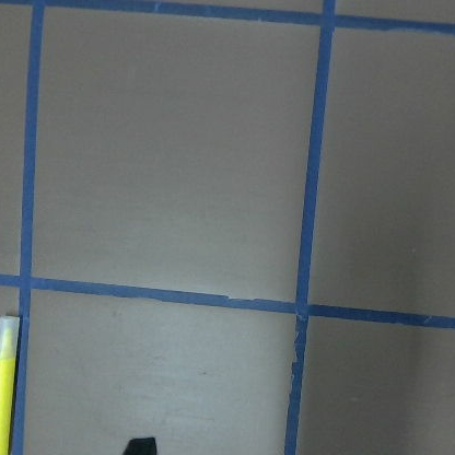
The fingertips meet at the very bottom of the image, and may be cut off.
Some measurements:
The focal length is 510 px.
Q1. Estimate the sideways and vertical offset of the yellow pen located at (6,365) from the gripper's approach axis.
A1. You'd move 242 mm left and 61 mm down.

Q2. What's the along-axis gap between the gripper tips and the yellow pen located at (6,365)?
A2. 270 mm forward.

